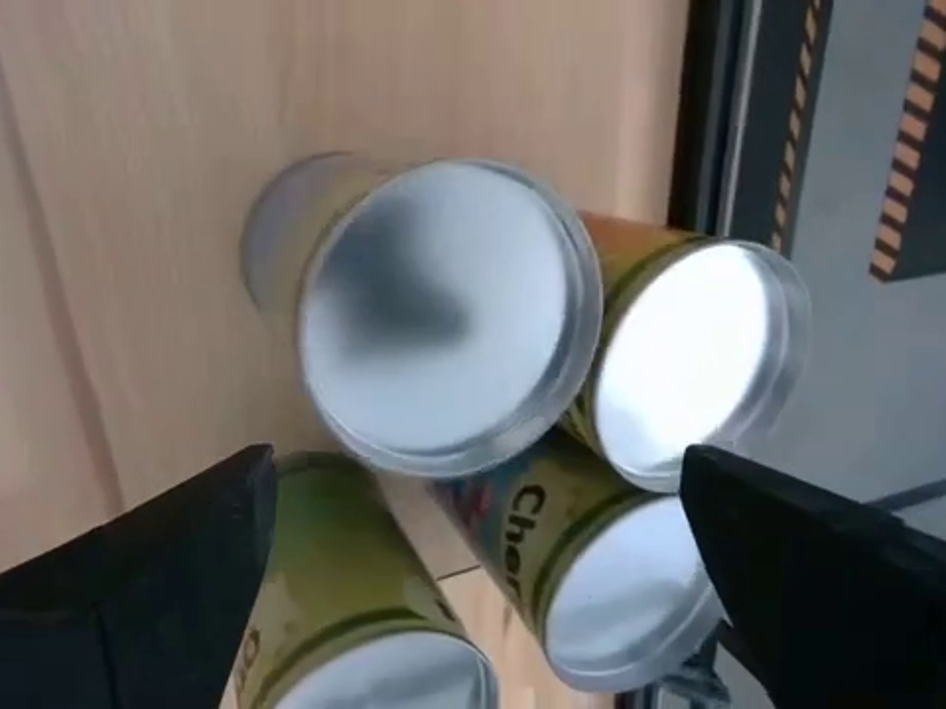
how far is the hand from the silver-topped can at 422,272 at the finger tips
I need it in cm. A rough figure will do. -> Approximately 5 cm
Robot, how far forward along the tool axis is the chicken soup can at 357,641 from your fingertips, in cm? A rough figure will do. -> Approximately 3 cm
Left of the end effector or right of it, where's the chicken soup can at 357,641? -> Left
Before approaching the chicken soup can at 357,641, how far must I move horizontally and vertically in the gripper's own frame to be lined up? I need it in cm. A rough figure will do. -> 3 cm left, 7 cm down
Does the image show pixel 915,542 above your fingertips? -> No
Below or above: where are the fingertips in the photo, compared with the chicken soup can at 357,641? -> Above
